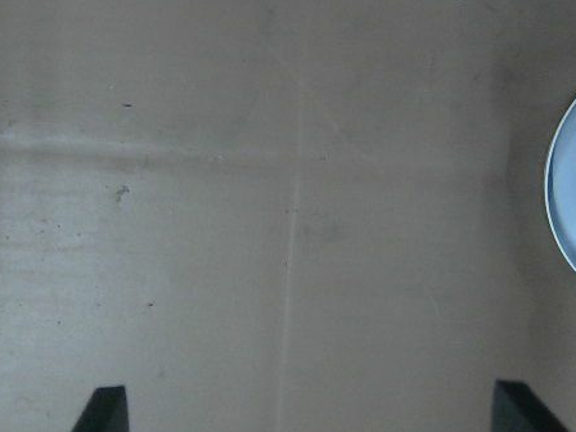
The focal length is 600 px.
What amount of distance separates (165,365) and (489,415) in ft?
0.774

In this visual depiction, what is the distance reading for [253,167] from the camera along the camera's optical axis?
40.8cm

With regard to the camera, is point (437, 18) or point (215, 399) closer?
point (437, 18)

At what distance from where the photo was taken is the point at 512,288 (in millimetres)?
430

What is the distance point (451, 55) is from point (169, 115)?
7.67 inches

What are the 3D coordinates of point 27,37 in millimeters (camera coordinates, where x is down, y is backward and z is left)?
(-119, -387, 174)

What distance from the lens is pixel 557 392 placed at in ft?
1.456

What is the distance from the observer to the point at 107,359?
0.426 metres

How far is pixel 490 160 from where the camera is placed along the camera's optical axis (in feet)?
1.357

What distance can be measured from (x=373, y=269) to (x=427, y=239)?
0.043 metres

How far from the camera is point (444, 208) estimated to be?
1.372 feet

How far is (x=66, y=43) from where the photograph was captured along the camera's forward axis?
0.389 meters

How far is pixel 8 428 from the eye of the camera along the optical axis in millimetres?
431

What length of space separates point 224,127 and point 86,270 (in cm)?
13.9

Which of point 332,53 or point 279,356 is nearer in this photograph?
point 332,53

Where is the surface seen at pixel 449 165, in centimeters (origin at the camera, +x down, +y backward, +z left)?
(-3.5, -41.3, -11.0)

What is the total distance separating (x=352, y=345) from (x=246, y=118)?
0.580 ft

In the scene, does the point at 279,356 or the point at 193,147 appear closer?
the point at 193,147

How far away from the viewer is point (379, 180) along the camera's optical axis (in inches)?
16.27

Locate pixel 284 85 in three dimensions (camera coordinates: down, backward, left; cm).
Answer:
(-8.8, -40.0, 0.2)

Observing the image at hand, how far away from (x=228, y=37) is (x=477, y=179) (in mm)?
196
